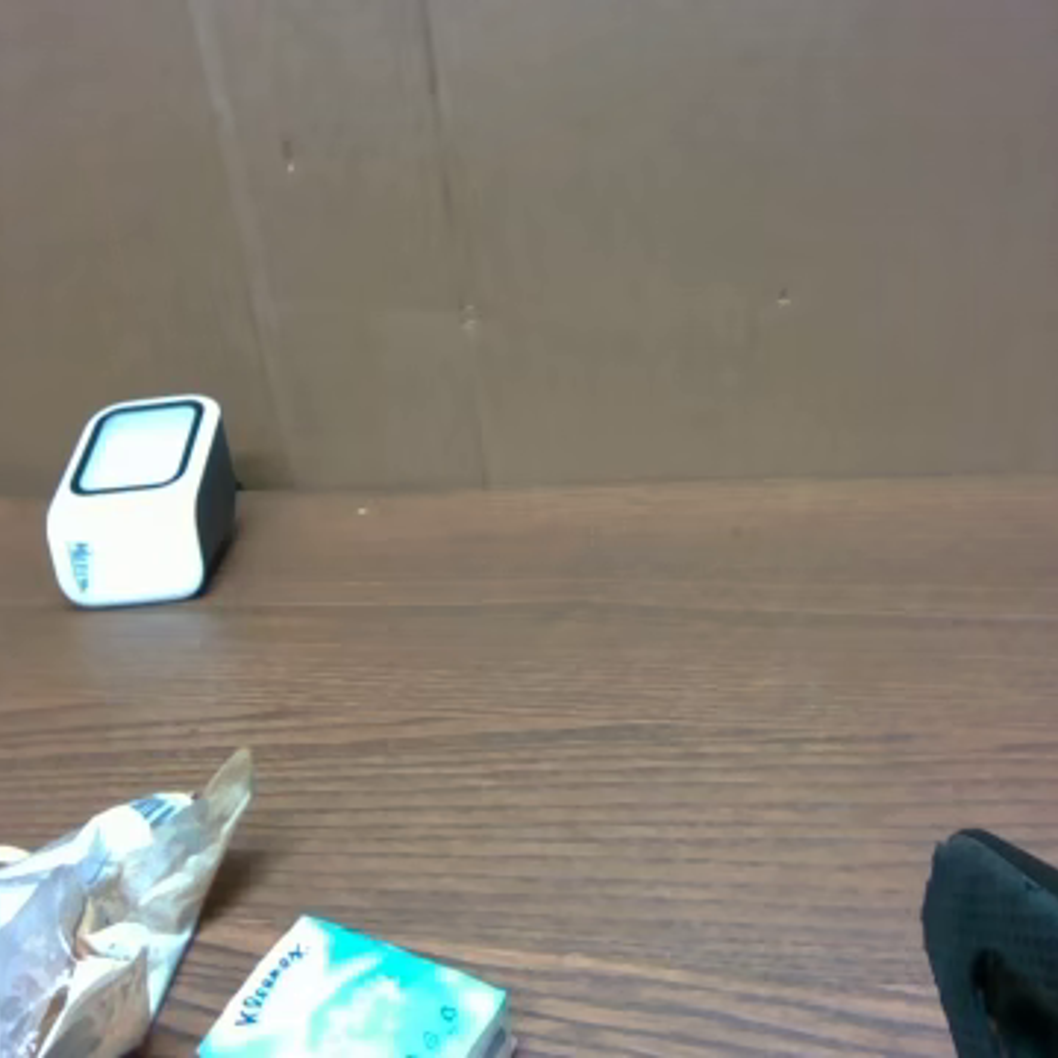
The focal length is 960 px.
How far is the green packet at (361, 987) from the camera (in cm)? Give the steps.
Physical size ≈ 7.5 cm
Edges: (242, 987), (498, 987)
Size in pixels = 498 − 242 = 256 px
Depth = focal length × physical size / size in pixels = 960 × 7.5 / 256 = 28.1 cm
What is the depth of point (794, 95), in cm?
50.8
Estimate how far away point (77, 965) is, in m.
0.29
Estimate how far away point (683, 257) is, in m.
0.56
